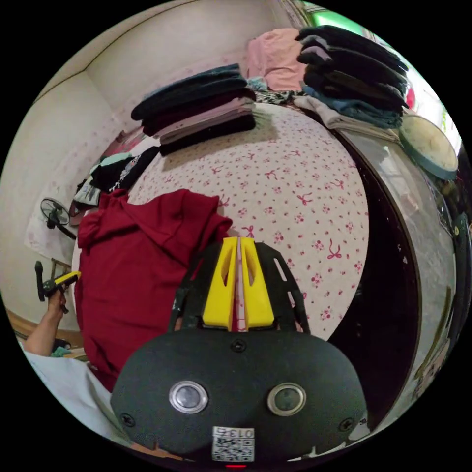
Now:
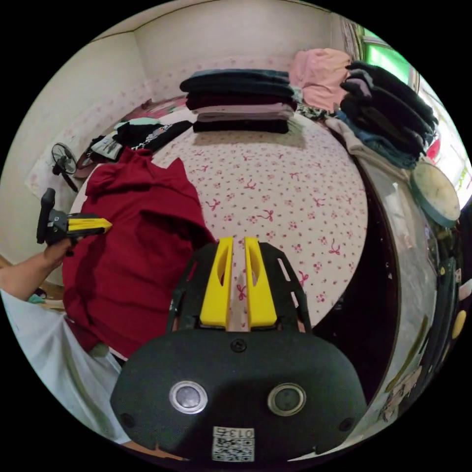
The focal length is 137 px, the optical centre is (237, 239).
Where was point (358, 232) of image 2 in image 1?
[359, 221]
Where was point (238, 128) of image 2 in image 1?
[203, 139]
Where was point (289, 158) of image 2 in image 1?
[261, 156]
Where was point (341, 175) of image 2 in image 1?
[325, 156]
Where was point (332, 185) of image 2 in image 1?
[316, 172]
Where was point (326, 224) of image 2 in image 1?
[319, 224]
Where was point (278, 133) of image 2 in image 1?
[246, 131]
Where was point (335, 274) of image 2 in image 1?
[339, 282]
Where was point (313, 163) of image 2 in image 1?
[290, 152]
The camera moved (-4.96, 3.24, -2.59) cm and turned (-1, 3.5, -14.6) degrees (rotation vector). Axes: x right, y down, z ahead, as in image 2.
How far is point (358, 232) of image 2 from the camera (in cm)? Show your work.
Match in image 1: (359, 221)
Lens distortion: too large to triangulate
Depth ≈ 21.5 cm
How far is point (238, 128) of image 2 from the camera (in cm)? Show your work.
Match in image 1: (203, 139)
Lens distortion: too large to triangulate
Depth ≈ 38.6 cm
